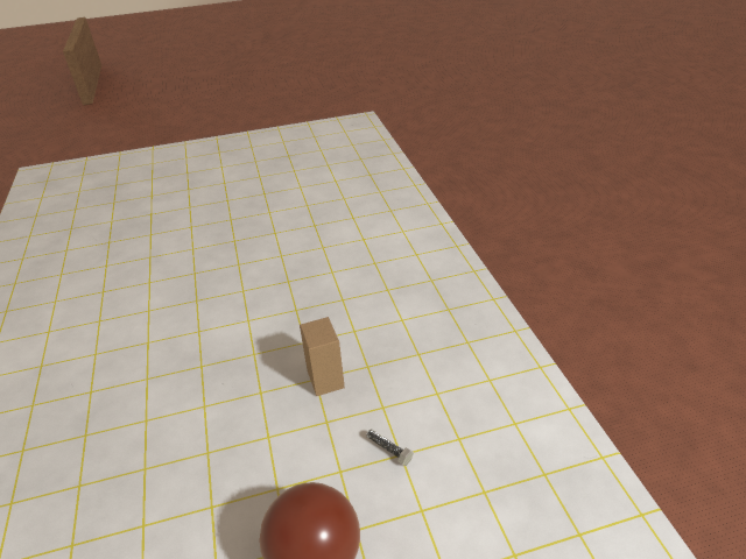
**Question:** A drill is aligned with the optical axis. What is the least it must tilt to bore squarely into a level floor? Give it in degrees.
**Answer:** 51 degrees

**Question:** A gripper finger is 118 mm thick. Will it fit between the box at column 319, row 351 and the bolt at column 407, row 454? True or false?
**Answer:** False

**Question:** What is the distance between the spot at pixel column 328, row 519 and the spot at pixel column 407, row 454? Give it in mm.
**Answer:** 108 mm

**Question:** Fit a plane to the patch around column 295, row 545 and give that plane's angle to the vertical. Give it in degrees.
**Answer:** 52 degrees

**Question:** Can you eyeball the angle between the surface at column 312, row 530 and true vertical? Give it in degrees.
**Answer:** 65 degrees

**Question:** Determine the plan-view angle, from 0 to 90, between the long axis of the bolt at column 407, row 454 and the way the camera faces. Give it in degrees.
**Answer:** 49 degrees

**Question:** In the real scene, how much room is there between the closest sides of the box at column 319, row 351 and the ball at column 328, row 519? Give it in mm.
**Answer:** 112 mm

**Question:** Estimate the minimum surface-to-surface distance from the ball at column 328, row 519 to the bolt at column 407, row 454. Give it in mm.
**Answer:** 65 mm

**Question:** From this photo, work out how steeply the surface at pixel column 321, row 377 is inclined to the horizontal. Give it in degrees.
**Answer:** 90 degrees

